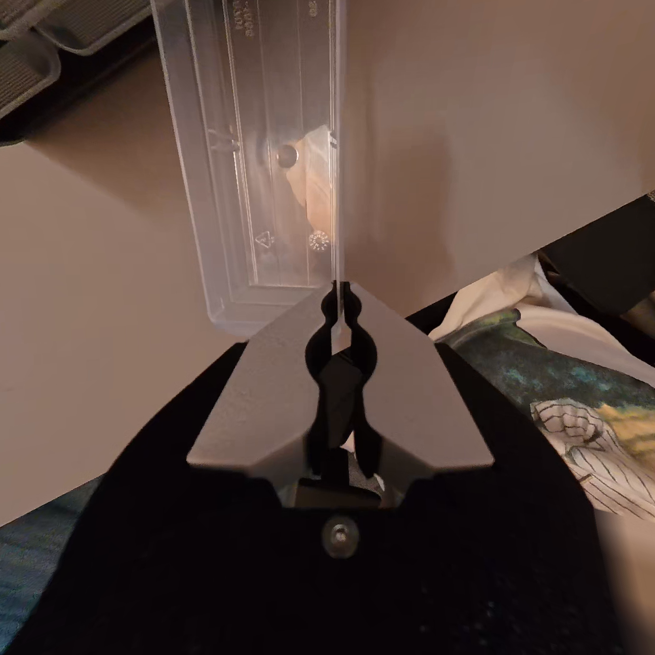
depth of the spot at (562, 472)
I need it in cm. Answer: Around 6.2 cm.
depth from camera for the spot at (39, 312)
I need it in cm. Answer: 24.9 cm, roughly.
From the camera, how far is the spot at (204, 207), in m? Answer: 0.141 m, roughly.
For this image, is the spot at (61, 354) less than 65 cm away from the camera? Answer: Yes.
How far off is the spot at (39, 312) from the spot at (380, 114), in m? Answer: Approximately 0.281 m.
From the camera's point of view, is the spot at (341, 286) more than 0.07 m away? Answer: Yes.
